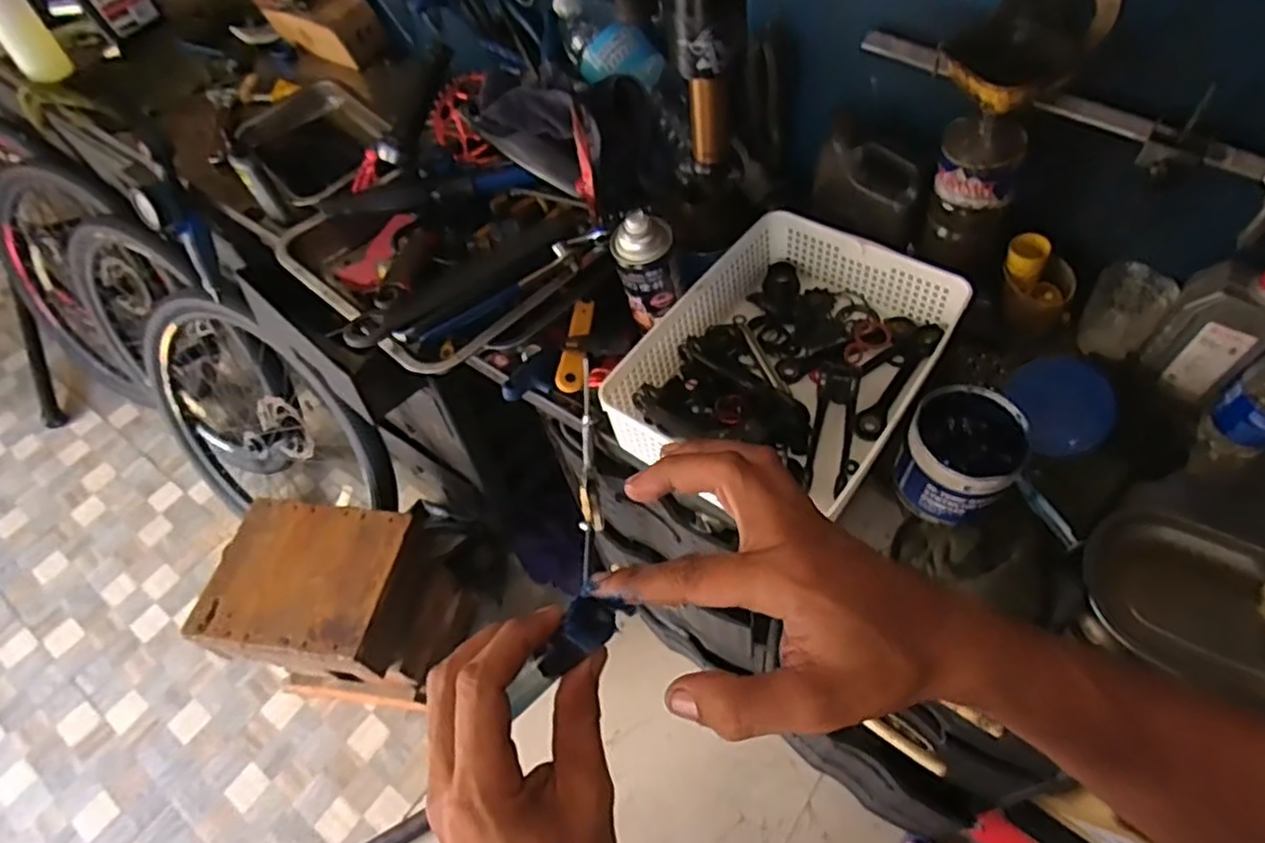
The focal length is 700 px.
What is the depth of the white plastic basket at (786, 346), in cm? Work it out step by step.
Edge pixels: (786, 210), (646, 465)
Physical span ~ 29.6 cm
Span in pixels = sqrt((786 - 646)**2 + (465 - 210)**2) = 291 px
Distance = focal length * physical span / span in pixels = 700 * 29.6 / 291 = 71.2 cm
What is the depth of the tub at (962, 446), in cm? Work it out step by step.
Edge pixels: (961, 384), (961, 523)
Physical span ~ 12.9 cm
Span in pixels = 523 - 384 = 139 px
Distance = focal length * physical span / span in pixels = 700 * 12.9 / 139 = 65.0 cm
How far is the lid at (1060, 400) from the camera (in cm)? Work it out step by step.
Edge pixels: (1002, 392), (1115, 393)
Physical span ~ 11.6 cm
Span in pixels = sqrt((1115 - 1002)**2 + (393 - 392)**2) = 113 px
Distance = focal length * physical span / span in pixels = 700 * 11.6 / 113 = 71.9 cm
